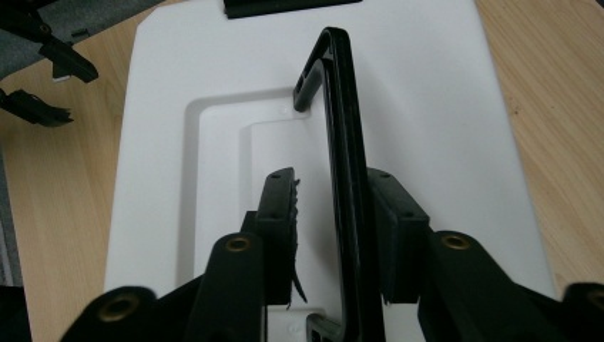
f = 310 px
[request] How far would I have to move to get from pixel column 124, row 70 to the handle at pixel column 345, row 185 in a straight line (centimeters)? Roughly is fine.
[reply] Approximately 35 centimeters.
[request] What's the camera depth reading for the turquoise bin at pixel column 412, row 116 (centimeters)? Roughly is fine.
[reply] I'd need a view that shows the turquoise bin, and this one doesn't.
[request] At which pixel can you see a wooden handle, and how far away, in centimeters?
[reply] I can't answer that: there isn't a wooden handle in the photo.
